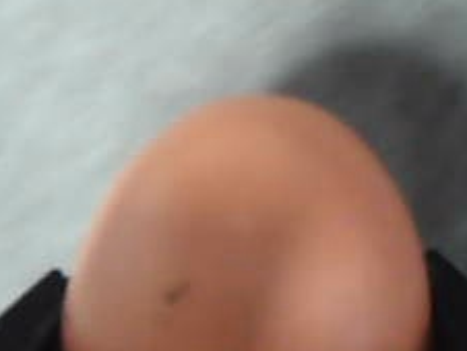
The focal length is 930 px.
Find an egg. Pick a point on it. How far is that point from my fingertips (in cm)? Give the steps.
Where the fingertips would meet: pixel (247, 293), depth ≈ 12.3 cm
Egg: pixel (248, 300), depth ≈ 8.9 cm
Ahead = object depth − fingertip depth = 8.9 − 12.3 = -3.4 cm
Right of the fingertips ≈ 0.0 cm
Down from the fingertips ≈ -0.8 cm
Straight-line distance = √(ahead² + right² + down²) = √((-3.4)² + 0.0² + (-0.8)²) = 3.5 cm
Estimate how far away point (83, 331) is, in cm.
9.5
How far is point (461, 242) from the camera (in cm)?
13.0
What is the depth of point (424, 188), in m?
0.132
